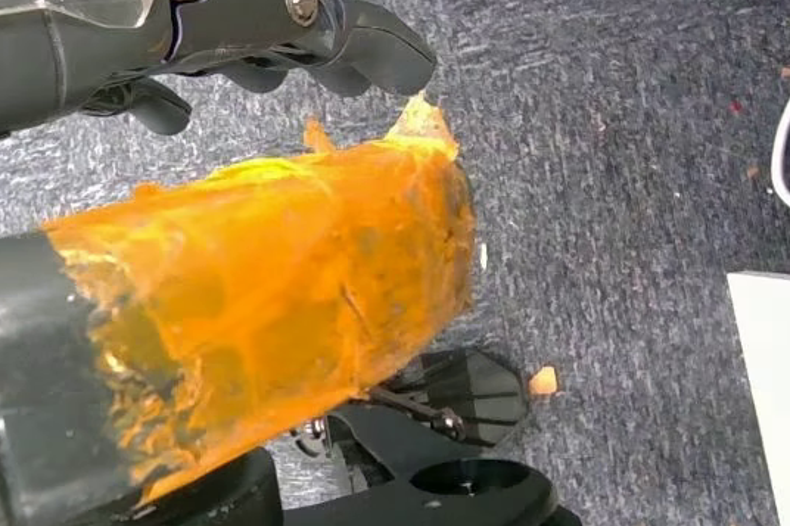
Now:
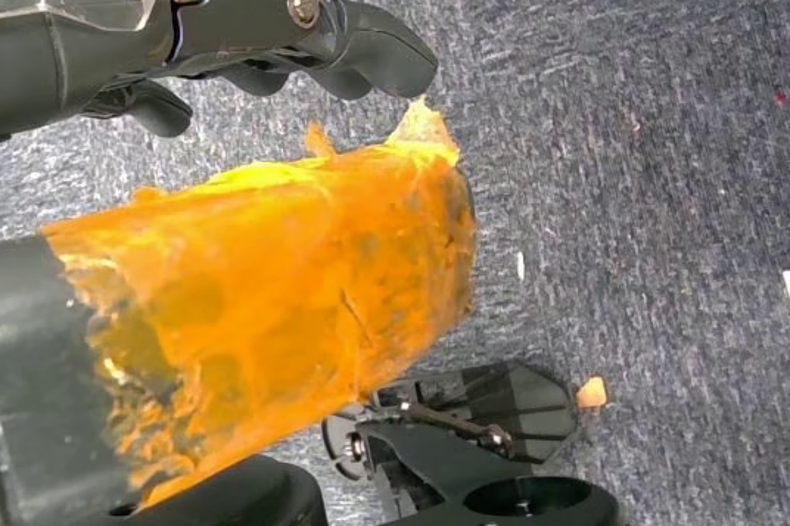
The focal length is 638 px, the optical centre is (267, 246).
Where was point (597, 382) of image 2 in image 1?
[549, 371]
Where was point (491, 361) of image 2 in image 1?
[450, 347]
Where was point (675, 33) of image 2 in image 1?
[644, 38]
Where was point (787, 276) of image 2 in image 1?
[731, 278]
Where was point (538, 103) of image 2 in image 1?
[510, 99]
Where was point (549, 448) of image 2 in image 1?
[500, 432]
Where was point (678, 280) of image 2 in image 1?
[631, 277]
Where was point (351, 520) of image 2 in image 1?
[308, 495]
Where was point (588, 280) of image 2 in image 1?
[547, 273]
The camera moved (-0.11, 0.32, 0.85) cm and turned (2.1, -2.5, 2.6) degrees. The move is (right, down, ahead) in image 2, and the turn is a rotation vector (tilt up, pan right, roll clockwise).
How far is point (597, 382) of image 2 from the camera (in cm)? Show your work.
Same point in image 1: (549, 371)
Lens distortion: small
With the camera's turn undone = (549, 371) rotated by (-2.1, 2.5, -2.6) degrees = (591, 384)
Disparity in x = 591 - 597 = -6 px, too small to triangulate
Depth by eye ~ 56.8 cm
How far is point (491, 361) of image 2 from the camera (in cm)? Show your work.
Same point in image 1: (450, 347)
Lens distortion: small
With the camera's turn undone = (450, 347) rotated by (-2.1, 2.5, -2.6) degrees = (487, 363)
Disparity in x = 487 - 491 = -4 px, too small to triangulate
Depth by eye ~ 60.8 cm
